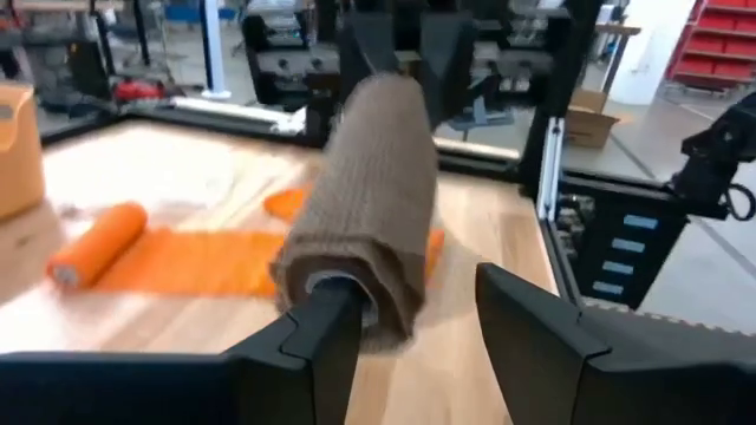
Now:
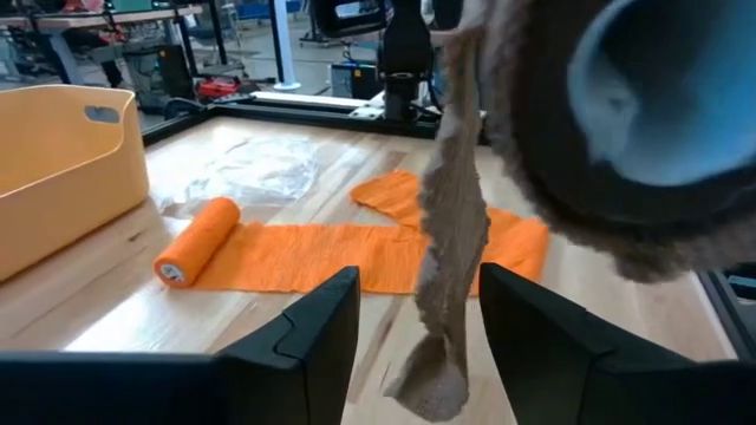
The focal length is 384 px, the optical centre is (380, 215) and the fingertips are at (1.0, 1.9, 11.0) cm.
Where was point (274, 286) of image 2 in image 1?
[178, 288]
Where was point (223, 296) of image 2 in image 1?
[123, 299]
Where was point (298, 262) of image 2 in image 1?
[206, 266]
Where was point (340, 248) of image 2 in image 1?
[249, 254]
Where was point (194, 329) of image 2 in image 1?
[88, 330]
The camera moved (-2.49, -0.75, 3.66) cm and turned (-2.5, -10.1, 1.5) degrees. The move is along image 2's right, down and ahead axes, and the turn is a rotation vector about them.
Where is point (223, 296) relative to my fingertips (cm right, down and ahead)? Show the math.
Same point in image 1: (123, 299)
Lens distortion: small
Corrected for the turn = (123, 299) rotated by (2.5, 10.1, -1.5) degrees = (215, 280)
Disparity in y = 280 − 296 = -16 px
Pixels from centre = 280 − 215 = 65 px
Depth = (focal length × move down − pixels from centre × move ahead) / disparity = (384 × (-0.75) − 65 × 3.66) / (-16) = (-288 − 237.9) / (-16) = -525.9 / (-16) = 32.9 cm
Right of the camera = (x − centre x) × depth / focal length = (223 − 380) × 32.9 / 384 = -13.5 cm
Down from the camera = (y − centre y) × depth / focal length = (296 − 215) × 32.9 / 384 = 6.9 cm
From the fingertips = (right, down, depth) − fingertips = (-13.5, 6.9, 32.9) − (1.0, 1.9, 11.0) = (-14.5, 5.0, 21.9) cm
Between the fingers? no
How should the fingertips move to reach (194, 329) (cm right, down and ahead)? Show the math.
Same point in image 1: (88, 330)
Lens distortion: small
Corrected for the turn = (88, 330) rotated by (2.5, 10.1, -1.5) degrees = (188, 307)
Disparity in y = 307 − 329 = -22 px
Pixels from centre = 307 − 215 = 92 px
Depth = (focal length × move down − pixels from centre × move ahead) / disparity = (384 × (-0.75) − 92 × 3.66) / (-22) = (-288 − 336.72) / (-22) = -624.72 / (-22) = 28.4 cm
Right of the camera ≈ -13.9 cm
Down from the camera ≈ 8.6 cm
From the fingertips = (right, down, depth) − fingertips = (-13.9, 8.6, 28.4) − (1.0, 1.9, 11.0) = (-14.9, 6.7, 17.4) cm
Between the fingers? no
